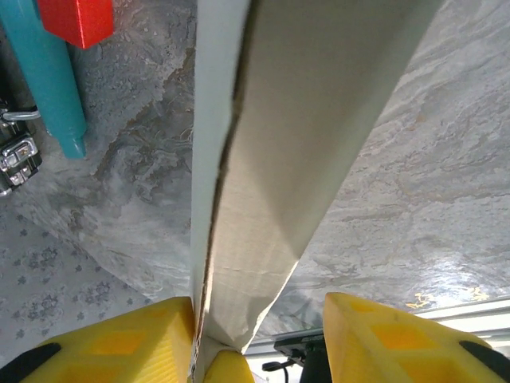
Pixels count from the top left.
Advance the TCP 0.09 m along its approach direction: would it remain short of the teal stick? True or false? true
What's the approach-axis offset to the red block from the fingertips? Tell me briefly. About 0.136 m, forward only.
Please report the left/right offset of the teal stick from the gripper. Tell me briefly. 0.152 m left or so.
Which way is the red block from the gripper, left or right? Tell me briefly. Left!
